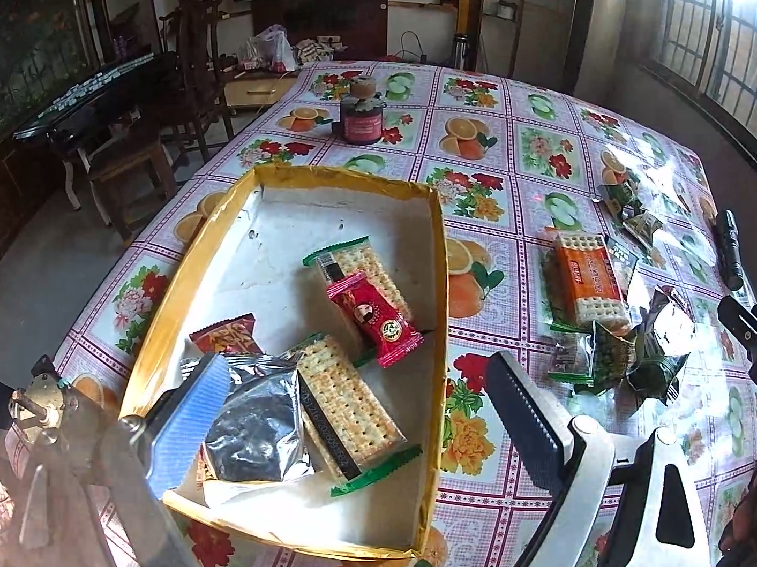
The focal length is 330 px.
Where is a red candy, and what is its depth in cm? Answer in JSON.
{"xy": [374, 319], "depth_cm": 20.4}
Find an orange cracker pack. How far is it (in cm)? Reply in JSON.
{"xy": [585, 278], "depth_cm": 23.7}
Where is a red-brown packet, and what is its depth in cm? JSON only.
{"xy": [225, 338], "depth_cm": 19.8}
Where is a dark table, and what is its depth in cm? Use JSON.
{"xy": [93, 105], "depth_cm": 97.5}
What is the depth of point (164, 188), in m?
1.368
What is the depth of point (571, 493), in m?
0.043
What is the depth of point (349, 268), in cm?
25.4
